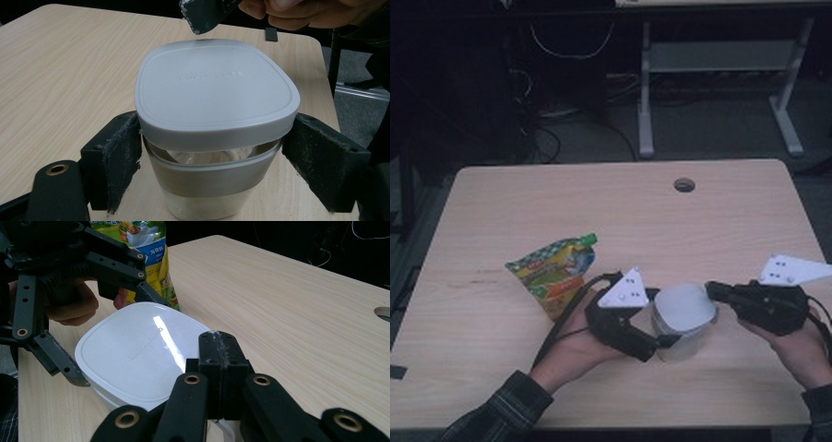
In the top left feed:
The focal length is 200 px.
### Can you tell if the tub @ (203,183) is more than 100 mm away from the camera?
No

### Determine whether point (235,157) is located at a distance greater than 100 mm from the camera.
No

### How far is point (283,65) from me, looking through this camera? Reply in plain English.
Seen from the camera, point (283,65) lies at a depth of 304 mm.

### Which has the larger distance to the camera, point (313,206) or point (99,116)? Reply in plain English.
Of point (313,206) and point (99,116), the more remote from the camera is point (99,116).

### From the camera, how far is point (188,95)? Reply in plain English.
The camera depth at point (188,95) is 80 mm.

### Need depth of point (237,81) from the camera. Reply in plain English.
In this image, the depth of point (237,81) is roughly 87 mm.

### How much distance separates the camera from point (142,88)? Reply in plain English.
Point (142,88) is at a depth of 85 mm.

